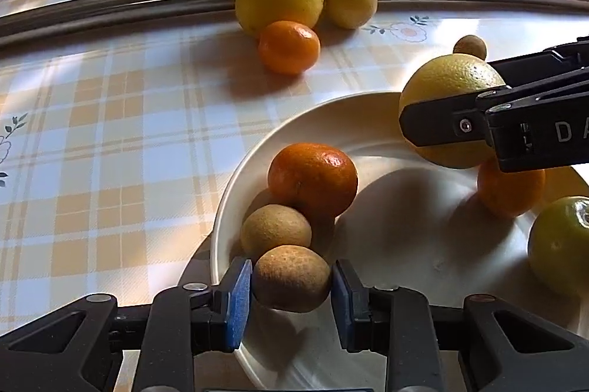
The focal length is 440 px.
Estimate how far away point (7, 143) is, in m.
0.236
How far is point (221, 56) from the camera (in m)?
0.302
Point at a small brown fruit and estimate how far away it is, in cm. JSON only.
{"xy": [291, 276], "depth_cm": 14.1}
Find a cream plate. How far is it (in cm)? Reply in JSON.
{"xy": [415, 226], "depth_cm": 20.7}
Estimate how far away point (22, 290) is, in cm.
17.4
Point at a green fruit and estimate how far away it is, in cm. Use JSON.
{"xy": [576, 239], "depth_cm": 15.9}
